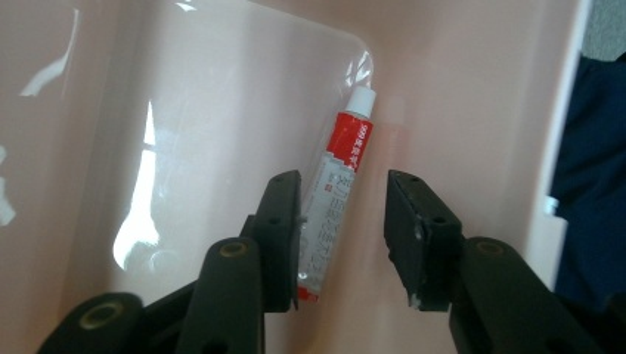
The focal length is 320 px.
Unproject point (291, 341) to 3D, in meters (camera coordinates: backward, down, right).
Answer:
(-0.198, 0.102, -0.013)

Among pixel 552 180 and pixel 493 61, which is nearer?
pixel 493 61

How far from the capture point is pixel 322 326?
0.659 ft

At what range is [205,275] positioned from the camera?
6.2cm

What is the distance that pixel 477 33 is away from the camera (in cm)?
11.2

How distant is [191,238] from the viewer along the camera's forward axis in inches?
7.08

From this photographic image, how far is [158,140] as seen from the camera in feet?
0.566

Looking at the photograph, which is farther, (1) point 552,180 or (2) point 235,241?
(1) point 552,180

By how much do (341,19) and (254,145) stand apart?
88 mm

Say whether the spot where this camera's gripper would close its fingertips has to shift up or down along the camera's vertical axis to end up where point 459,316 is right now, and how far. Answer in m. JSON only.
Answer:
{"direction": "down", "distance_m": 0.020}

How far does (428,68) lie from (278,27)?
9.3 cm

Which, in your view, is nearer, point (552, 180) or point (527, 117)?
point (527, 117)

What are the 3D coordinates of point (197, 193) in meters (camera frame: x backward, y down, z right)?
(-0.179, 0.009, -0.065)

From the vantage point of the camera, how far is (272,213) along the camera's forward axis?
8.2 centimetres

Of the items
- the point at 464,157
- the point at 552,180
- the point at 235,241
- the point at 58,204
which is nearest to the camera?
the point at 235,241

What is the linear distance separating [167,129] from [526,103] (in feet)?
0.533

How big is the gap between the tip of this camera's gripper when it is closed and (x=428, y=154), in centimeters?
4.2

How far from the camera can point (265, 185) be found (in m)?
0.188

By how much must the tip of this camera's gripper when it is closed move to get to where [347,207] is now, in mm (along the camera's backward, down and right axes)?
(-81, 11, 11)

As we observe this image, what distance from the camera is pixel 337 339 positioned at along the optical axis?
0.195 metres

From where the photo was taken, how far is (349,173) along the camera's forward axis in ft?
0.593

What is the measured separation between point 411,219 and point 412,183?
0.055 feet

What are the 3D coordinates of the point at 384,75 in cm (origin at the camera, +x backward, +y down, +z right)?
(-18.9, -6.0, 4.2)

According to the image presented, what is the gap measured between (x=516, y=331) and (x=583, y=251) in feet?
0.965

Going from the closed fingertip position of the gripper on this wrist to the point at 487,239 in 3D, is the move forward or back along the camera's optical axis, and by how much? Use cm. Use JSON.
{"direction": "back", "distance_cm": 3.4}

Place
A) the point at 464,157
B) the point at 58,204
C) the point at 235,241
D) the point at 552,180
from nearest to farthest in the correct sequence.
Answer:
the point at 235,241, the point at 464,157, the point at 58,204, the point at 552,180

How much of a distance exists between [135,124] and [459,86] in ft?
0.515
